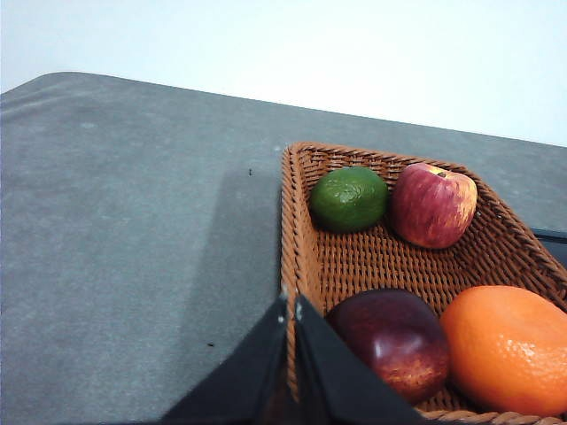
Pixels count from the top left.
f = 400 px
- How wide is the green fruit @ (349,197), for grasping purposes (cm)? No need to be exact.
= 7
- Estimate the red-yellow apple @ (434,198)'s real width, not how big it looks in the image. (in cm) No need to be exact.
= 7
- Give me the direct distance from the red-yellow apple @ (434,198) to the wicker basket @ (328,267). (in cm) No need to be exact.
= 10
